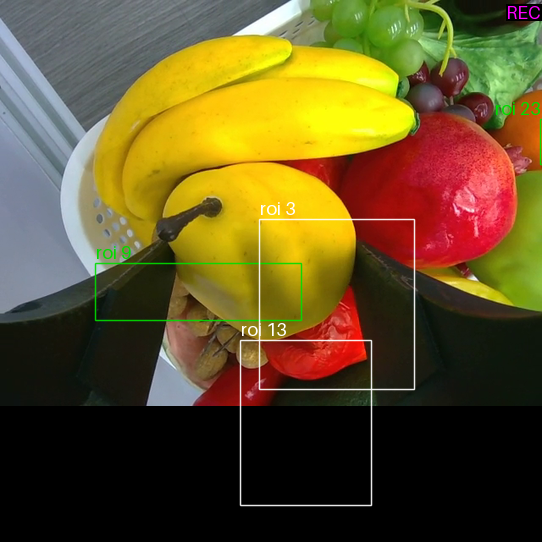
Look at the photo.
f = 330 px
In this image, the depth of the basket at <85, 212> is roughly twenty-one centimetres.
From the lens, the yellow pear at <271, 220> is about eleven centimetres away.
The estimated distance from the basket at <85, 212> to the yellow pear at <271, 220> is sixteen centimetres.
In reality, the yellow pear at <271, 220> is seven centimetres wide.
